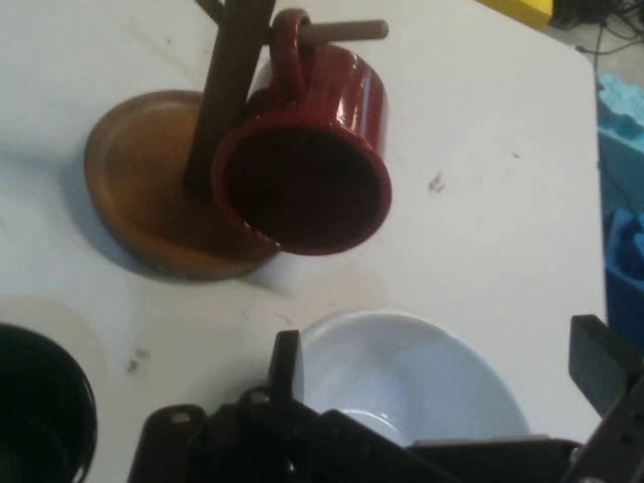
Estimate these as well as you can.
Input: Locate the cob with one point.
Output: I don't see the cob anywhere in the frame.
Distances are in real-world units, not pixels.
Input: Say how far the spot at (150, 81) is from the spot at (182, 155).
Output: Around 0.088 metres.
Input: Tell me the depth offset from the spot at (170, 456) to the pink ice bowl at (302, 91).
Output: The camera can't see the pink ice bowl from here.
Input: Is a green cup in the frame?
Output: Yes.
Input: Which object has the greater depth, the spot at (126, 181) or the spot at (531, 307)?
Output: The spot at (531, 307).
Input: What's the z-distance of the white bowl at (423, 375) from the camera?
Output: Around 0.346 metres.
